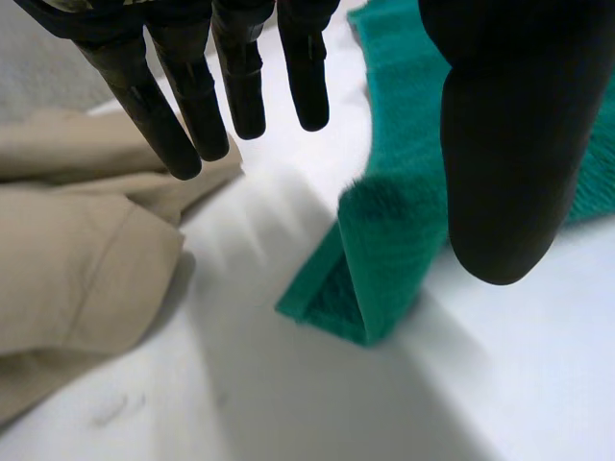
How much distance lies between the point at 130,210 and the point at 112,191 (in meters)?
0.029

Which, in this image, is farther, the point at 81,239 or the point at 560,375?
the point at 81,239

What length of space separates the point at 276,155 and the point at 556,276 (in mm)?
205

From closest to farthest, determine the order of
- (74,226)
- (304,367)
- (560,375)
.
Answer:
(560,375) < (304,367) < (74,226)

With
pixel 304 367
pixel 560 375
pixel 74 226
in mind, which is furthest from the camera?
pixel 74 226

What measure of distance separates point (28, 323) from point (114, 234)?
0.054 meters

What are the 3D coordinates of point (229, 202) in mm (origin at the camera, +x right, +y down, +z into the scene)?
(-56, -22, 265)

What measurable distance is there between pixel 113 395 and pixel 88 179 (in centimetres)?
13.3

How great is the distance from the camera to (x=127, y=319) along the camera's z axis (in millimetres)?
187

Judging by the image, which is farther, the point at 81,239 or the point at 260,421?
the point at 81,239

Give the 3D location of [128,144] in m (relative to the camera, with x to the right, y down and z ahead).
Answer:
(-0.111, -0.055, 0.231)

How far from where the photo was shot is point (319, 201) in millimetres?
242

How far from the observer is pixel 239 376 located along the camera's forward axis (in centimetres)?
17.0

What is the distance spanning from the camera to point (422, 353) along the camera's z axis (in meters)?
0.151

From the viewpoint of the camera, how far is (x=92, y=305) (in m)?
0.180

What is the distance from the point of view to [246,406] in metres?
0.160

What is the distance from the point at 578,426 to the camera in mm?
123

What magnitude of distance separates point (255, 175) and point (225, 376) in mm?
154

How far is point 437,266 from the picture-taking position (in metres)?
0.174

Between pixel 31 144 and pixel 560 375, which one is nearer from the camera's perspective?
pixel 560 375

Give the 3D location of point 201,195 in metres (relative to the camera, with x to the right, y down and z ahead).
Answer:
(-0.079, -0.028, 0.279)

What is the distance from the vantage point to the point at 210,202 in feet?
0.887

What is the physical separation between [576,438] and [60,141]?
0.908 ft
